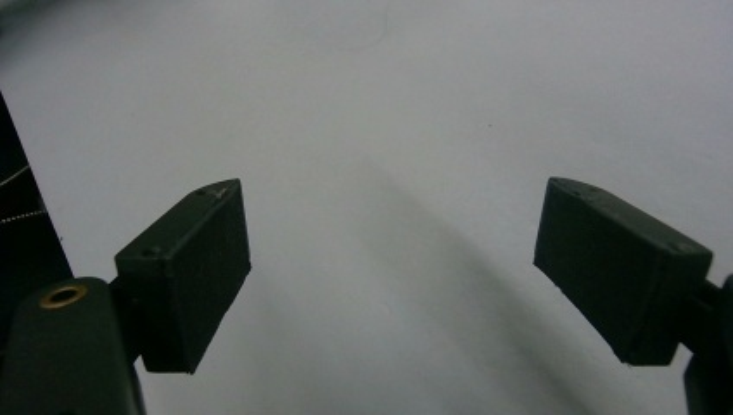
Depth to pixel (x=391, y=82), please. 18.7 cm.
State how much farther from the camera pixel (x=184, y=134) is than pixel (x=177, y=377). 6.1 cm.
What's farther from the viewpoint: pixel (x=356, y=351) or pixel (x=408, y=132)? Pixel (x=408, y=132).
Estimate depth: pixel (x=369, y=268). 14.7 cm.
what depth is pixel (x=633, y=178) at 13.6 cm.
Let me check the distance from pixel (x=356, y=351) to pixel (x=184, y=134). 15.5 cm.
